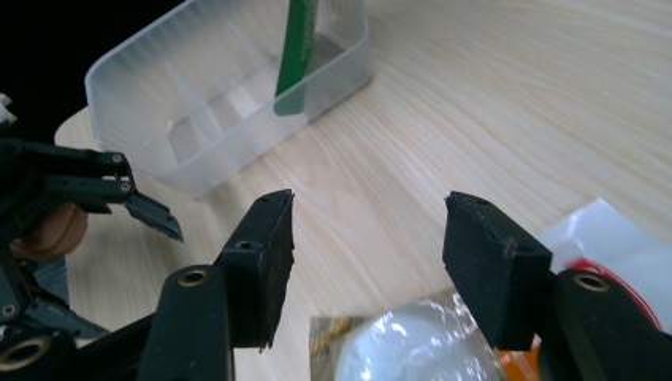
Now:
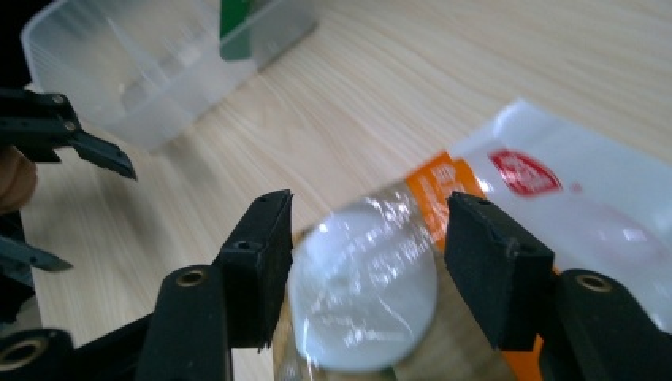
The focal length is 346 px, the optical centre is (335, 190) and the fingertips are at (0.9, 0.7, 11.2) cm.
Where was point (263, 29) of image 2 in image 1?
[319, 84]
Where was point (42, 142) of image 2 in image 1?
[97, 199]
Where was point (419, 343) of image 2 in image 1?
out of view
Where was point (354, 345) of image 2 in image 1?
out of view
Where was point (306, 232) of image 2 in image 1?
[356, 325]
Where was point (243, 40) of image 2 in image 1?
[298, 96]
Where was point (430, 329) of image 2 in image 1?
out of view
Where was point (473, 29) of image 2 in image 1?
[543, 104]
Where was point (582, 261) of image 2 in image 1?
out of view
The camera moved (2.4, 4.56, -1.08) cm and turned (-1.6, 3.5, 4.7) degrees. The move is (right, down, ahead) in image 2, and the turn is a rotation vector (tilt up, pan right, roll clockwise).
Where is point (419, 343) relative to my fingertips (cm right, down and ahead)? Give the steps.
Match in image 1: out of view, so can't triangulate
Estimated depth ≈ 15.4 cm
Right of the camera = (x - centre x) · depth / focal length = (419 - 335) · 15.4 / 346 = 3.7 cm
Down from the camera = (y - centre y) · depth / focal length = (343 - 190) · 15.4 / 346 = 6.8 cm
From the fingertips = (right, down, depth) - fingertips = (3.7, 6.8, 15.4) - (0.9, 0.7, 11.2) = (2.8, 6.1, 4.2) cm
Between the fingers? no
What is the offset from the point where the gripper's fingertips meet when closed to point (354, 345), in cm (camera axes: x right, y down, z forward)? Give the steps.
Match in image 1: out of view, so can't triangulate
Estimated depth ≈ 15.8 cm
Right of the camera = (x - centre x) · depth / focal length = (354 - 335) · 15.8 / 346 = 0.9 cm
Down from the camera = (y - centre y) · depth / focal length = (345 - 190) · 15.8 / 346 = 7.1 cm
From the fingertips = (right, down, depth) - fingertips = (0.9, 7.1, 15.8) - (0.9, 0.7, 11.2) = (0.0, 6.4, 4.6) cm
Between the fingers? no
